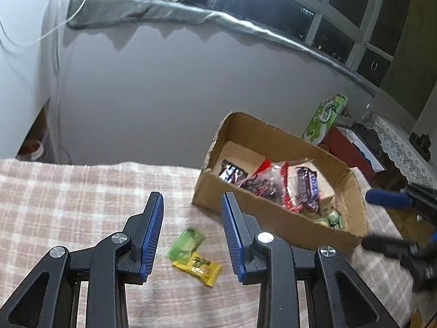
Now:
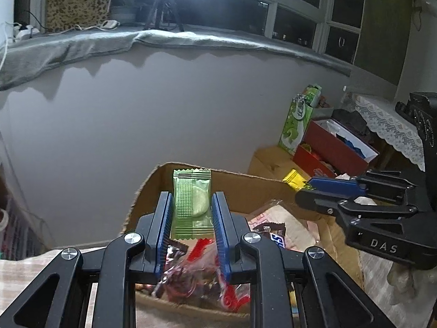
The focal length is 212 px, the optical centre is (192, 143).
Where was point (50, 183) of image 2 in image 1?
[92, 126]
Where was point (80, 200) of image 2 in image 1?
[115, 148]
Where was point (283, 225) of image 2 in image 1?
[314, 172]
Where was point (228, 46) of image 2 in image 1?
[280, 42]
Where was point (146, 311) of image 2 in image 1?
[210, 218]
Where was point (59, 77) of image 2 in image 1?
[133, 31]
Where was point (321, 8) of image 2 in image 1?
[361, 29]
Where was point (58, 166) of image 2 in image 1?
[106, 110]
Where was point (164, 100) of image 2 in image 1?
[217, 74]
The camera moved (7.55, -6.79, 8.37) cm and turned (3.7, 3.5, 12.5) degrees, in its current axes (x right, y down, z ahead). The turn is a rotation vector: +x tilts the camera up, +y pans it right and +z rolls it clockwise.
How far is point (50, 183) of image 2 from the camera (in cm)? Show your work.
Match in image 1: (92, 126)
Lens distortion: too large to triangulate
Estimated depth ≈ 56.9 cm
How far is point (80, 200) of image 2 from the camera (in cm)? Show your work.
Match in image 1: (115, 148)
Lens distortion: too large to triangulate
Estimated depth ≈ 65.0 cm
